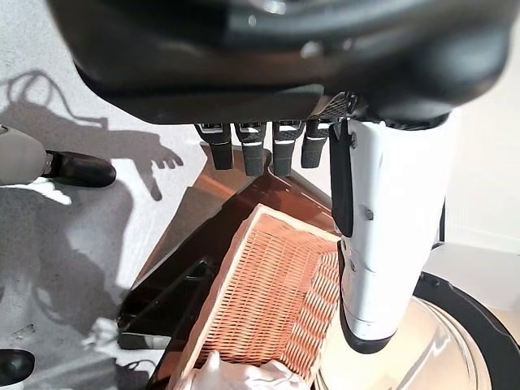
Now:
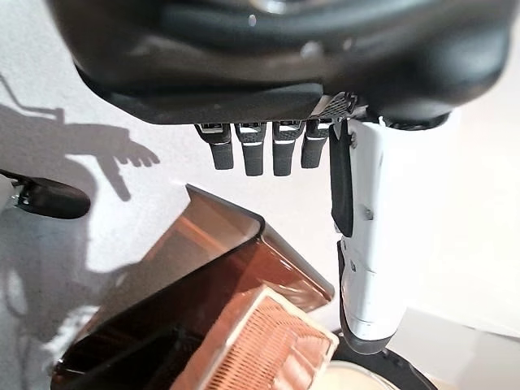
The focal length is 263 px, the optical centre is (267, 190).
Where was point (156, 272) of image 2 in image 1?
[188, 228]
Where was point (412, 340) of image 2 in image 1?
[459, 273]
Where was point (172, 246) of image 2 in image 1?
[199, 203]
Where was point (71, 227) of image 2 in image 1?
[104, 194]
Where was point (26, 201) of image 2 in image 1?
[58, 174]
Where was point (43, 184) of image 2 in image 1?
[69, 156]
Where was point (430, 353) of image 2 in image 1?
[479, 283]
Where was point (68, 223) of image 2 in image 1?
[100, 191]
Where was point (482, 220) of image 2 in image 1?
out of view
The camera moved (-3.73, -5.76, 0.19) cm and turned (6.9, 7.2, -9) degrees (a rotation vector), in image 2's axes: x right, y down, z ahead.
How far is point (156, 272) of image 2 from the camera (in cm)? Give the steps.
Match in image 1: (188, 228)
Lens distortion: small
Corrected for the turn = (188, 228) rotated by (-6.9, -7.2, 9) degrees = (140, 247)
Disparity in y = 247 - 272 = -25 px
Pixels from centre = 247 - 190 = 57 px
Depth = (focal length * move down - pixels from centre * move ahead) / disparity = (263 * (-5.76) - 57 * 0.19) / (-25) = (-1514.88 - 10.83) / (-25) = -1525.71 / (-25) = 61.0 cm
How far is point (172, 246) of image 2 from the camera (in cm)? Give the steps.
Match in image 1: (199, 203)
Lens distortion: small
Corrected for the turn = (199, 203) rotated by (-6.9, -7.2, 9) degrees = (158, 222)
Disparity in y = 222 - 246 = -24 px
Pixels from centre = 222 - 190 = 32 px
Depth = (focal length * move down - pixels from centre * move ahead) / disparity = (263 * (-5.76) - 32 * 0.19) / (-24) = (-1514.88 - 6.08) / (-24) = -1520.96 / (-24) = 63.4 cm
